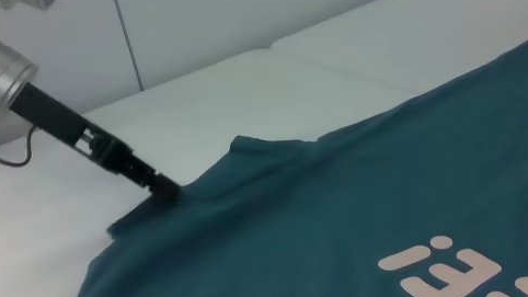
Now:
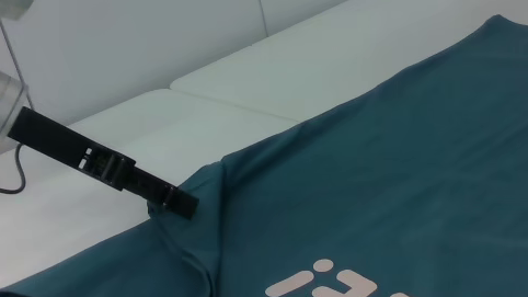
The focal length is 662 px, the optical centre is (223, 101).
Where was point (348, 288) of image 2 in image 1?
[470, 268]
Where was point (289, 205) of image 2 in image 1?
[401, 177]
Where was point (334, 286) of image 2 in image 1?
[454, 265]
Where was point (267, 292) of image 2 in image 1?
[380, 264]
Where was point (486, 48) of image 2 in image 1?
out of view
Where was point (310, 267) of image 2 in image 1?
[427, 243]
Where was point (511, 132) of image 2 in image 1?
out of view
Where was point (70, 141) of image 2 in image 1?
moved
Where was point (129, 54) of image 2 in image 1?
[231, 13]
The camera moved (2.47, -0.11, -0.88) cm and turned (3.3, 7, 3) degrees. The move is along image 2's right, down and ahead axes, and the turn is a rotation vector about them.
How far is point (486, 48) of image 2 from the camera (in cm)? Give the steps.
Same point in image 1: out of view, so can't triangulate
Estimated depth ≈ 75.9 cm
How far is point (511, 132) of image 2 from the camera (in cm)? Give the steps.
Same point in image 1: out of view, so can't triangulate
Estimated depth ≈ 56.2 cm
